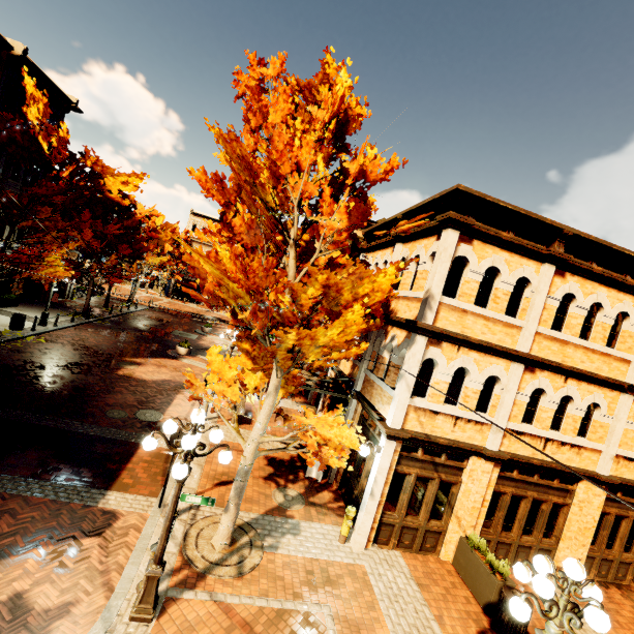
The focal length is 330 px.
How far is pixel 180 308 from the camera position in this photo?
44.1m

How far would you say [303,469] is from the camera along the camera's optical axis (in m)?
12.2

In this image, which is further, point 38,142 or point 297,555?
point 38,142

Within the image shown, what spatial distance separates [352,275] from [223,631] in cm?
690

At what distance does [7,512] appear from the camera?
7076 millimetres

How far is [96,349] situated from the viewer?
18859 millimetres

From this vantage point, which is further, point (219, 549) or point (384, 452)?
point (384, 452)

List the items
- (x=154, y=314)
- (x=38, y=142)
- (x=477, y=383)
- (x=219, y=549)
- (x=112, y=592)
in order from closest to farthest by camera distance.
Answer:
(x=112, y=592), (x=219, y=549), (x=477, y=383), (x=38, y=142), (x=154, y=314)

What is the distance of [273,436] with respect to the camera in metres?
7.41

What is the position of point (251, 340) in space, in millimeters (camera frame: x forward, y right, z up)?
(8539, -1682, -605)

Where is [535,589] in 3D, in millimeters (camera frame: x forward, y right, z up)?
(4329, 2797, -3481)

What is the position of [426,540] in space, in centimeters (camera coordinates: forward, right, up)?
(956, 312, -634)

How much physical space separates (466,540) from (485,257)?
25.3ft

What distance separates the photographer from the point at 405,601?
7.68 m

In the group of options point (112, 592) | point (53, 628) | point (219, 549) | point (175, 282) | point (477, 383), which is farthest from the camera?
point (175, 282)

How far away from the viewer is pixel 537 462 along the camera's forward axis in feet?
31.1

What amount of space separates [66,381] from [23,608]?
1038cm

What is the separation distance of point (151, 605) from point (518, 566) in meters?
5.98

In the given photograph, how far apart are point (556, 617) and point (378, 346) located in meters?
7.66

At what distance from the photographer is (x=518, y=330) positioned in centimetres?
918

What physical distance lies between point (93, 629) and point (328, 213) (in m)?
8.32

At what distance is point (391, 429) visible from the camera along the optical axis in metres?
8.47

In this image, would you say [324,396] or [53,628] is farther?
[324,396]
